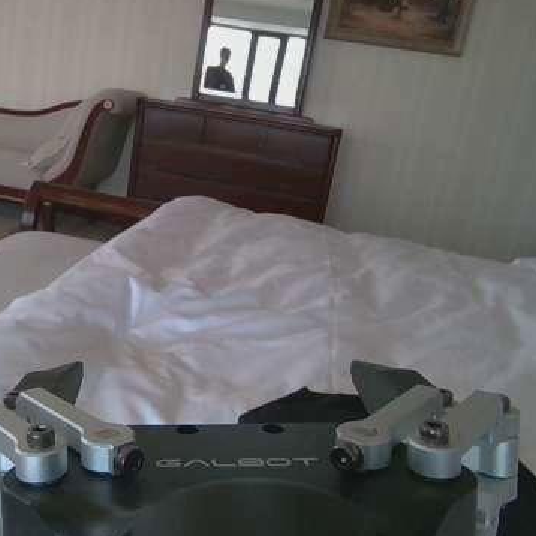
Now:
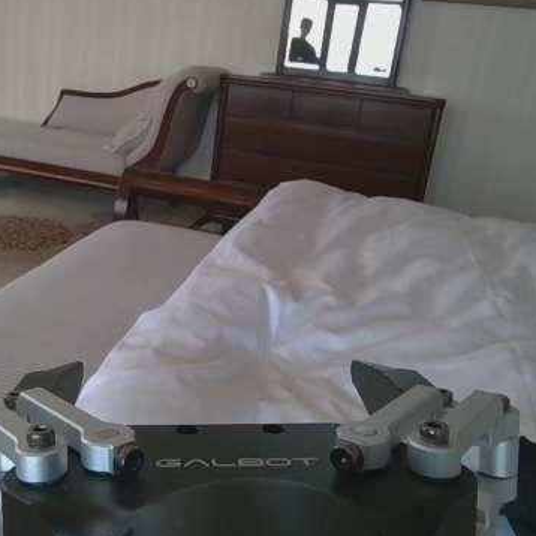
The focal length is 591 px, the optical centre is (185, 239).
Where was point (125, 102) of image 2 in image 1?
[45, 121]
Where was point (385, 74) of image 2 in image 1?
[291, 103]
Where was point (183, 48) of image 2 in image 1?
[104, 71]
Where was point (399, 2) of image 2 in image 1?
[306, 38]
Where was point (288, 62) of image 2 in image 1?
[203, 88]
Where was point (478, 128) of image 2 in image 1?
[374, 156]
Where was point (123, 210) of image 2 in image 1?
[30, 221]
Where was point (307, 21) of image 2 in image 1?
[226, 51]
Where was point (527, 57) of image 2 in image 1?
[416, 94]
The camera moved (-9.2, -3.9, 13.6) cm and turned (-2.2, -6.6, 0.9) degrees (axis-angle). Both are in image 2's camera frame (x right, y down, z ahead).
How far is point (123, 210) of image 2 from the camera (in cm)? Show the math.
Match in image 1: (30, 221)
Lens distortion: small
With the camera's turn undone = (30, 221) rotated by (2.2, 6.6, -0.9) degrees = (100, 201)
Parallax in x = 100 - 123 = -23 px
Pixels from centre = 100 - 185 = -85 px
Depth = (focal length × move right - pixels from centre × move ahead) / parallax = (591 × (-9.2) - (-85) × 13.6) / (-23) = (-5437.2 - (-1156)) / (-23) = -4281.2 / (-23) = 186.1 cm
